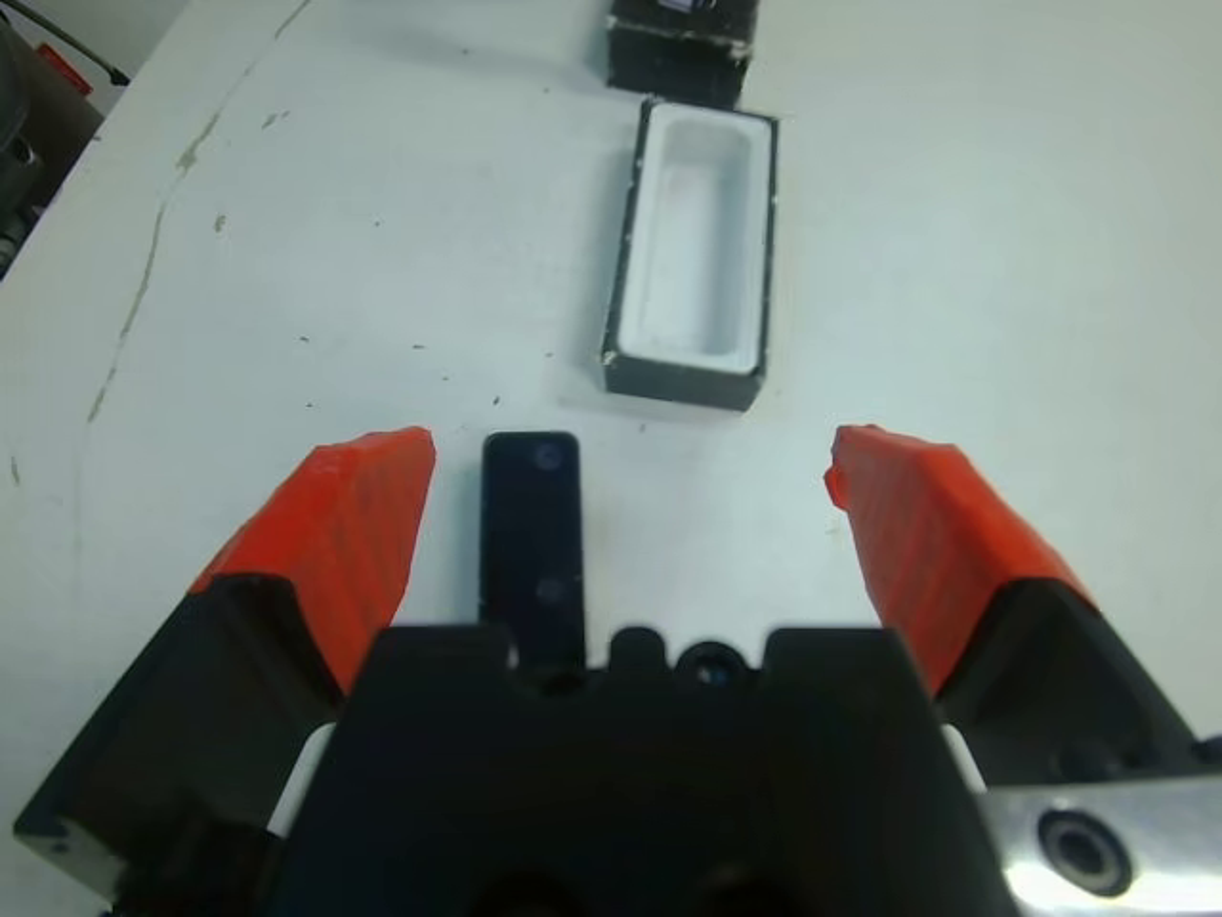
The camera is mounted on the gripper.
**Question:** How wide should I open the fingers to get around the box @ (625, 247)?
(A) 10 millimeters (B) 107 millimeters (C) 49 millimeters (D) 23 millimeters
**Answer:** (C)

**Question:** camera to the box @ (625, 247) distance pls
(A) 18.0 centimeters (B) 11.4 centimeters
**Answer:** (A)

